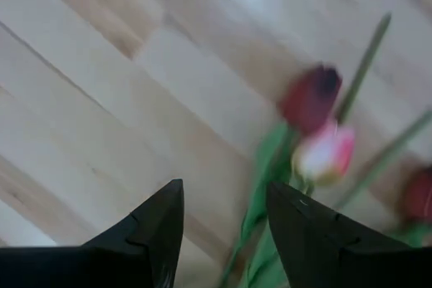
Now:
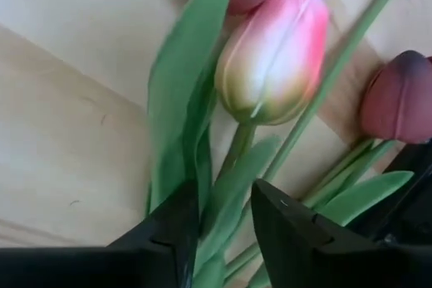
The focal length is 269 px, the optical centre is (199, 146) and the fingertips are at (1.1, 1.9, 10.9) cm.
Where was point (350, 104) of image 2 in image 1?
[399, 193]
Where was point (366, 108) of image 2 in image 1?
[410, 198]
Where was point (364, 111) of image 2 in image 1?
[409, 200]
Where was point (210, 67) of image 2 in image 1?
[286, 158]
